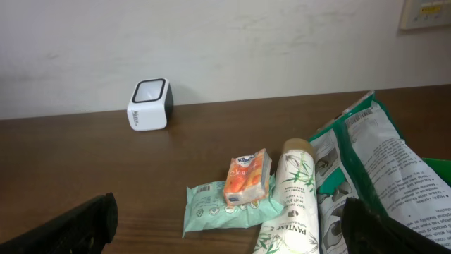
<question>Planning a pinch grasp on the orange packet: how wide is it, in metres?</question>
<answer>0.055</answer>
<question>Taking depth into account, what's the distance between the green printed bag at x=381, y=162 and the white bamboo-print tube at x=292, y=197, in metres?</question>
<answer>0.096</answer>
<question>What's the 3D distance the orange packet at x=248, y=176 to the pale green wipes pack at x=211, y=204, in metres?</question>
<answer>0.058</answer>
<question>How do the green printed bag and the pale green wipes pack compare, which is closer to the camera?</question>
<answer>green printed bag</answer>
